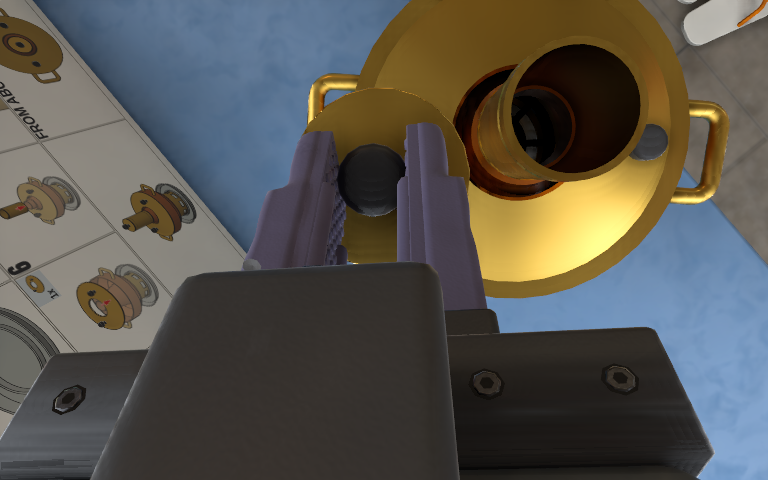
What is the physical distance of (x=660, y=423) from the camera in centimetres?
6.2

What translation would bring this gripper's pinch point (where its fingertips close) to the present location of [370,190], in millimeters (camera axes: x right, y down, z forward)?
(-1, 9, -10)

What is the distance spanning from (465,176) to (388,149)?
34 millimetres

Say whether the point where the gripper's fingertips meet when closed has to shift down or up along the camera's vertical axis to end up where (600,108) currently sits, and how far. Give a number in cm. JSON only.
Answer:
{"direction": "up", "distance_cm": 4.1}

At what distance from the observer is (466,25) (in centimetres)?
31.8

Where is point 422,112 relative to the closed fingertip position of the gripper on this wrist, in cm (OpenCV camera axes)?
(1.6, -1.9, 0.9)

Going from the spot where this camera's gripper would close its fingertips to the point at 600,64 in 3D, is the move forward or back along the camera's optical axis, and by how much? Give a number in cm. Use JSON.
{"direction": "forward", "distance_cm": 5.8}

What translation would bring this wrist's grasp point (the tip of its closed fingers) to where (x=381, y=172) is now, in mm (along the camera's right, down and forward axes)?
(2, 4, -11)

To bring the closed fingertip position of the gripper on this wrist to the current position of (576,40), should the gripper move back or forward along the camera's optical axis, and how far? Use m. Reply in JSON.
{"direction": "forward", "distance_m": 0.042}

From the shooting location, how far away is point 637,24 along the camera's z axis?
316 millimetres

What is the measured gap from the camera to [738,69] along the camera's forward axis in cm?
119.5

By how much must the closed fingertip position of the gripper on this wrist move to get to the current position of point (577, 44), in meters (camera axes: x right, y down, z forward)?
(0.081, -0.055, 0.043)

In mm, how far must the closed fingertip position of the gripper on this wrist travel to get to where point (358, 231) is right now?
27

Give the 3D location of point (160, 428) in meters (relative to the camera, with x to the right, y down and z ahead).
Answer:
(-0.020, 0.017, 0.044)

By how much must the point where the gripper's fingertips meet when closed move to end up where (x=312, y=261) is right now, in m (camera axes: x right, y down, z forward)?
(-0.012, 0.028, -0.050)

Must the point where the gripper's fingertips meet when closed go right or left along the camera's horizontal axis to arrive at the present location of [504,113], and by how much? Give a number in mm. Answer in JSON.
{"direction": "right", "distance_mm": 53}

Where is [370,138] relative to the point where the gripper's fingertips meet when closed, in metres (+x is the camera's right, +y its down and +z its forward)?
(-0.002, -0.011, 0.012)

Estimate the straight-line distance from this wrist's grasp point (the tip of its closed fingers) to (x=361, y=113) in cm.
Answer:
2.3

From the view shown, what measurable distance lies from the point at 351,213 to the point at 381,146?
0.111 ft

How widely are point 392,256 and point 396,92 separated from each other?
56 millimetres
